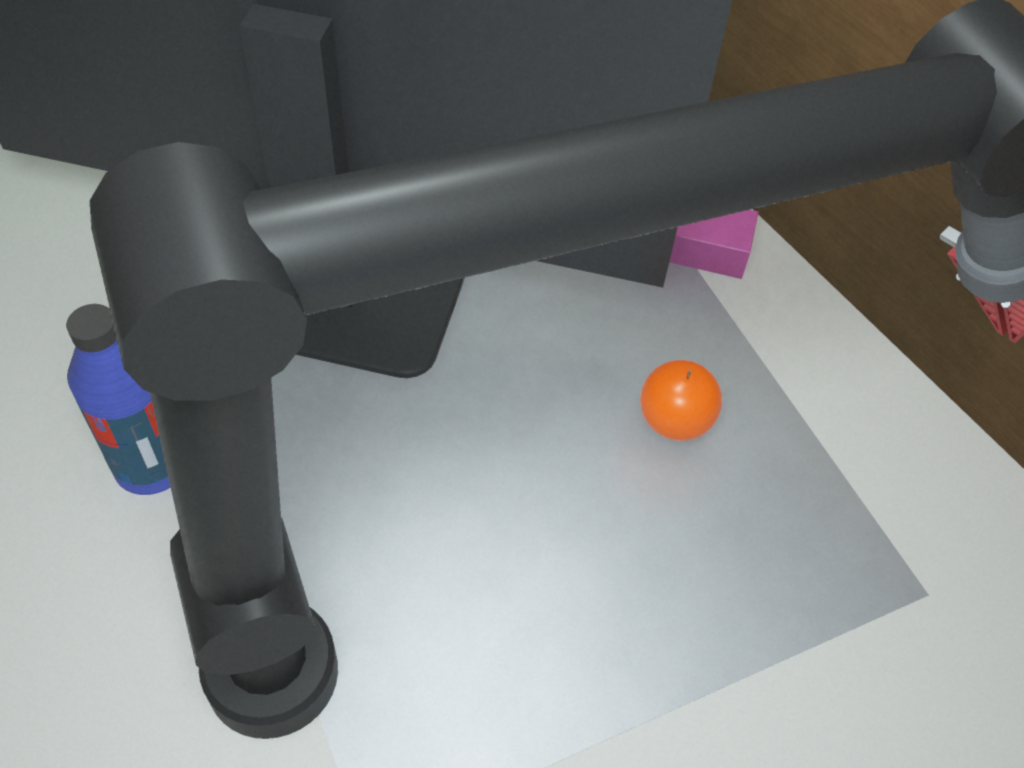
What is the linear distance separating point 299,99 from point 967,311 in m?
0.76

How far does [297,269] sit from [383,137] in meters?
0.41

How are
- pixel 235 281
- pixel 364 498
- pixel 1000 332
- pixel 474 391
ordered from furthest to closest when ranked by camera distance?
pixel 474 391, pixel 364 498, pixel 1000 332, pixel 235 281

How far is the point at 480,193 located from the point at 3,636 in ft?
1.74

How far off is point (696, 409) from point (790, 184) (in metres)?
0.35

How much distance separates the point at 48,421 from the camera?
0.86 meters

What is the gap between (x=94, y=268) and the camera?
950 mm

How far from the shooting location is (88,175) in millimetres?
1016

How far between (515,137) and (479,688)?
384mm

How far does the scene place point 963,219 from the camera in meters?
0.63

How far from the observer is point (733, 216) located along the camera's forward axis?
0.97 m

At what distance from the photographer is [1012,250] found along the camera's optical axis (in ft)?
2.06

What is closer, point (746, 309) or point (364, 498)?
point (364, 498)

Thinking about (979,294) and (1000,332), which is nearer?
(979,294)

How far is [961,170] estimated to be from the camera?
1.904 ft

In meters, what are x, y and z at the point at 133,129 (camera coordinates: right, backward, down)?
(-0.296, -0.851, -0.199)

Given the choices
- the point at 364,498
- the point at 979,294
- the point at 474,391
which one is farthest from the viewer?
the point at 474,391

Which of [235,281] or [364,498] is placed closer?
[235,281]

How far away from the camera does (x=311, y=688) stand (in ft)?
2.31

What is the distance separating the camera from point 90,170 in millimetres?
1020

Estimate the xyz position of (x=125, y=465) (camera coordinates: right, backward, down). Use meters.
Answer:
(-0.280, -0.787, 0.059)

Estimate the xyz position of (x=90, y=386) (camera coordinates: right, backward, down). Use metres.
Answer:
(-0.279, -0.718, 0.002)

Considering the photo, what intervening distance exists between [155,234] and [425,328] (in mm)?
528
